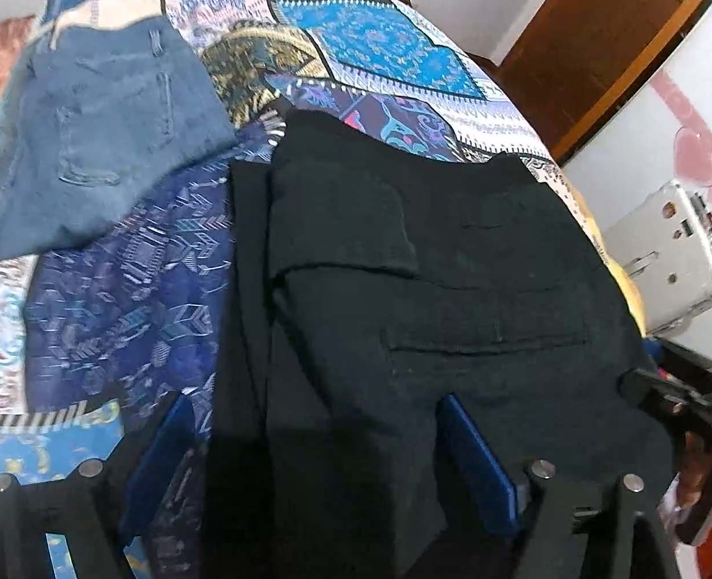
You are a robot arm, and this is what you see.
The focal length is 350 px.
### Is the spot at (202,393) more than 53mm from where the picture was taken? Reply YES or NO.
YES

### Find the distance between the spot at (464,19) and the spot at (126,241).
2305mm

### Depth to the spot at (126,241), please.
170mm

### What is the distance between the camera and the spot at (122,403)?
130mm

### By what amount is the spot at (354,60) deeper than the spot at (587,335)?
196mm

### Tell me the distance between the camera and the spot at (546,328).
145mm

### Based on this photo, what's the distance between the spot at (122,403) and the spot at (354,60)?
395mm

